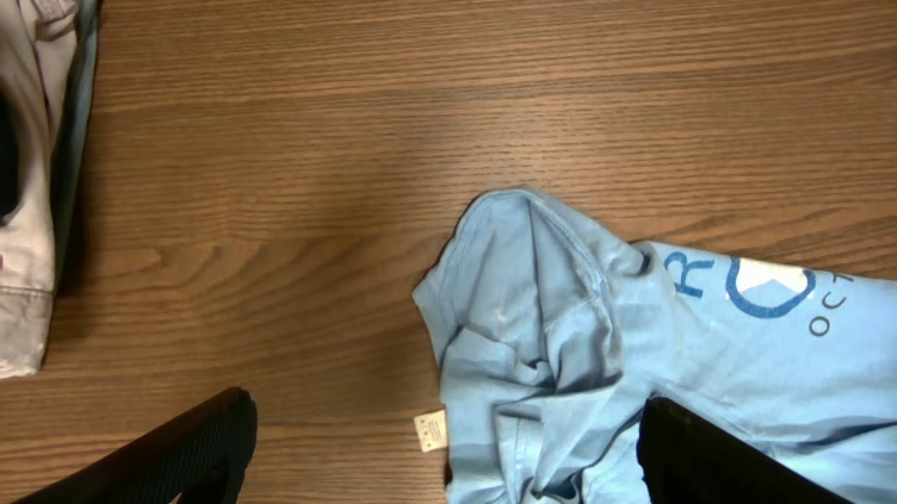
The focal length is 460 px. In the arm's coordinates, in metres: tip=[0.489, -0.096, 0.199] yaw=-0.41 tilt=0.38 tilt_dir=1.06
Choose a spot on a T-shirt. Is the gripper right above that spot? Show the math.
T-shirt: pixel (586, 322)
Spot straight below the gripper: (436, 281)
Offset right in the image: about 0.092 m
Offset up in the image: about -0.023 m
Image right, in the arm's axes = (cos(yaw), sin(yaw)) = (cos(-0.41), sin(-0.41)) = (0.917, -0.399)
Image up, in the arm's axes = (-sin(yaw), cos(yaw)) = (0.399, 0.917)
Move = offset right * image right + offset up * image up = 0.092 * (0.917, -0.399) + (-0.023) * (0.399, 0.917) = (0.075, -0.058) m
New position = tip + move = (0.489, -0.096) + (0.075, -0.058) = (0.564, -0.154) m
Length of the move = sqrt(0.075^2 + (-0.058)^2) = 0.095 m
Lined up (within 0.02 m)? 0.095 >= 0.02, so no
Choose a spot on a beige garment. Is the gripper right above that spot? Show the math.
Beige garment: pixel (48, 63)
Spot straight below the gripper: (436, 281)
Offset right in the image: about -0.212 m
Offset up in the image: about 0.123 m
Image right, in the arm's axes = (cos(yaw), sin(yaw)) = (cos(-0.41), sin(-0.41)) = (0.917, -0.399)
Image up, in the arm's axes = (-sin(yaw), cos(yaw)) = (0.399, 0.917)
Move = offset right * image right + offset up * image up = -0.212 * (0.917, -0.399) + 0.123 * (0.399, 0.917) = (-0.145, 0.197) m
New position = tip + move = (0.489, -0.096) + (-0.145, 0.197) = (0.344, 0.101) m
Length of the move = sqrt((-0.145)^2 + 0.197^2) = 0.245 m
Lined up (within 0.02 m)? 0.245 >= 0.02, so no
